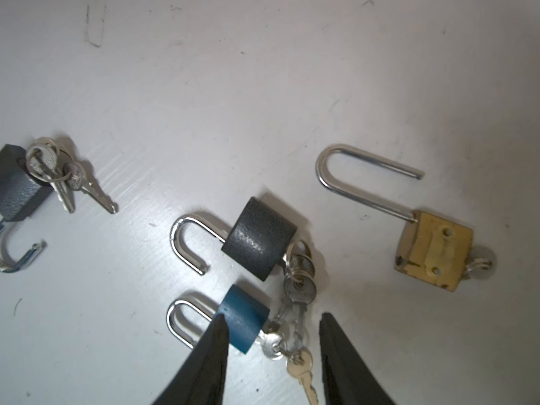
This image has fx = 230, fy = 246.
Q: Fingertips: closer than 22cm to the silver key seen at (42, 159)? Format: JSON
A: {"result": true}
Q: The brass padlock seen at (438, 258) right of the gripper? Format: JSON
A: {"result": true}
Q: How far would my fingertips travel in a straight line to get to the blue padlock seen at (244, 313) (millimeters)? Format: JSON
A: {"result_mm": 25}
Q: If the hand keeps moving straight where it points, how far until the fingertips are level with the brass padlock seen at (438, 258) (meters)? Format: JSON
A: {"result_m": 0.020}
